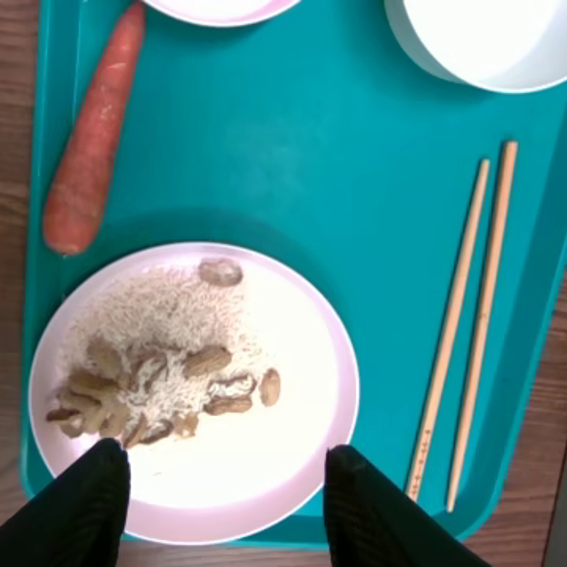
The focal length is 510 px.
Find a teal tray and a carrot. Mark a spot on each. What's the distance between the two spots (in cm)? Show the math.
Teal tray: pixel (301, 150), depth ≈ 28.1 cm
Carrot: pixel (77, 197), depth ≈ 25.0 cm
Difference in the image plane ≈ 11.8 cm
Depth difference = 28.1 - 25.0 = 3.1 cm
Total distance = √(difference in the image plane² + depth difference²) = √(11.8² + 3.1²) = 12.2 cm
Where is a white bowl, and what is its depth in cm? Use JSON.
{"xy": [507, 46], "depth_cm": 26.6}
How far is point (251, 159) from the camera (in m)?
0.280
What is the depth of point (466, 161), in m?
0.290
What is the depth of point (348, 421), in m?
0.300
